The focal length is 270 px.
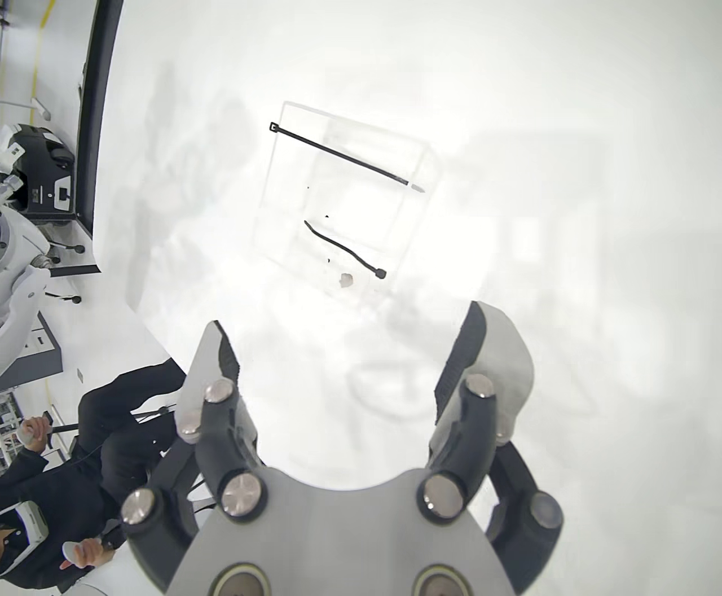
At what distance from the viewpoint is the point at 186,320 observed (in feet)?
1.039

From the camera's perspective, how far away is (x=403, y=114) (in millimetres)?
163

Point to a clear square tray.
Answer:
(271,183)

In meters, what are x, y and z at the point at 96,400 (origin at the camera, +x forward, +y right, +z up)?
(0.860, -0.871, -0.385)

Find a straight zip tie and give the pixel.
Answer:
(344, 157)

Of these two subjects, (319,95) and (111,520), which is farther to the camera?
(111,520)

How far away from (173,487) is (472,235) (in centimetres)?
17.0

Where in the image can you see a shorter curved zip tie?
(344, 249)

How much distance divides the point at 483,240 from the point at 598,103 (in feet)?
0.271

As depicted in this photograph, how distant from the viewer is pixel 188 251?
29.0 centimetres

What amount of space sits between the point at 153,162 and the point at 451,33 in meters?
0.317

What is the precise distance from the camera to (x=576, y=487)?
0.153m

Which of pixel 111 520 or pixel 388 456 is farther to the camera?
pixel 111 520

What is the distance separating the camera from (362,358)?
211 millimetres

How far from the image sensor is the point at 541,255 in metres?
0.143

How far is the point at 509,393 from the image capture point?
3.16 inches

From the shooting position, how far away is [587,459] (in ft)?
0.484

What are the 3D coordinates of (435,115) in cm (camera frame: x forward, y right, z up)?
(15.5, 4.7, 9.9)

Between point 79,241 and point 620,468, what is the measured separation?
95.22 inches

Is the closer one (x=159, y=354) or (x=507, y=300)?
(x=507, y=300)
